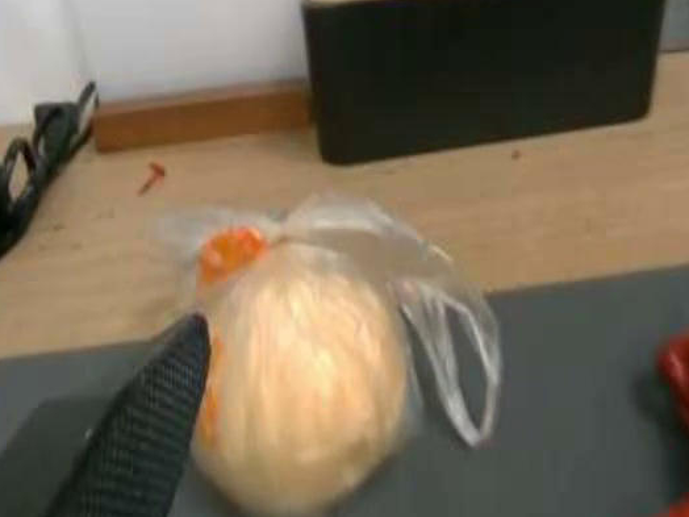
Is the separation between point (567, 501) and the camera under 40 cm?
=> yes
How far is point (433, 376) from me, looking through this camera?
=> 25.6 cm
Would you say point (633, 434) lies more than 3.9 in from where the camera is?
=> yes
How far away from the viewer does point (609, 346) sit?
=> 26.2 cm
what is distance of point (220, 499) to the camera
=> 23.2 cm
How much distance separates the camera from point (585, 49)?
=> 38.8 cm
